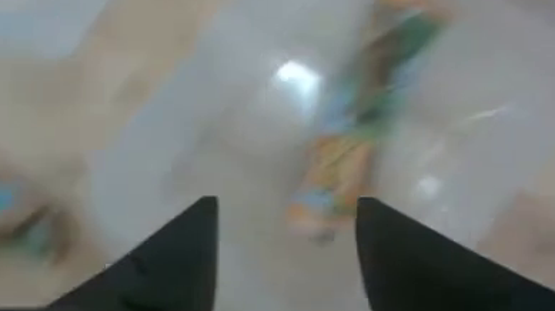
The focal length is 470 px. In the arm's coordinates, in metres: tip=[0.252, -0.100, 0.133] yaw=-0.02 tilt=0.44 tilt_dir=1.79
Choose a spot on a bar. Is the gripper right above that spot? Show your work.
Bar: pixel (365, 110)
Going straight down, the gripper lands at: (292, 185)
Offset right in the image ~ 0.040 m
Offset up in the image ~ 0.042 m
Image right, in the arm's axes = (cos(yaw), sin(yaw)) = (cos(-0.02), sin(-0.02)) = (1.000, -0.020)
Image up, in the arm's axes = (-sin(yaw), cos(yaw)) = (0.020, 1.000)
Move = offset right * image right + offset up * image up = 0.040 * (1.000, -0.020) + 0.042 * (0.020, 1.000) = (0.041, 0.041) m
Goal = tip + move = (0.252, -0.100) + (0.041, 0.041) = (0.293, -0.059) m
Distance to move = sqrt(0.041**2 + 0.041**2) = 0.058 m
Lined up (within 0.02 m)? 0.058 >= 0.02, so no
